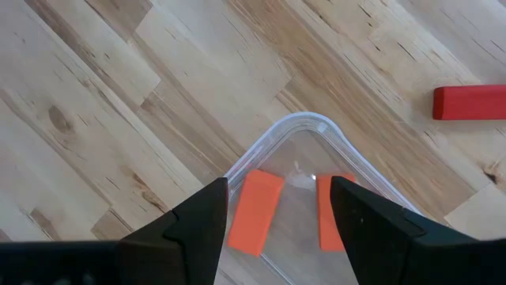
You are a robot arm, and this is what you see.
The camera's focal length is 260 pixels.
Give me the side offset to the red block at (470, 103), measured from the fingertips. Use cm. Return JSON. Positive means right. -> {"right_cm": 14.3}
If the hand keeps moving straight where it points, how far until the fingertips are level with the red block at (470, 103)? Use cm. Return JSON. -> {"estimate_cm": 8.7}
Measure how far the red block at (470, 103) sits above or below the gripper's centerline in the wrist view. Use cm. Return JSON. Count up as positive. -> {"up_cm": 1.8}
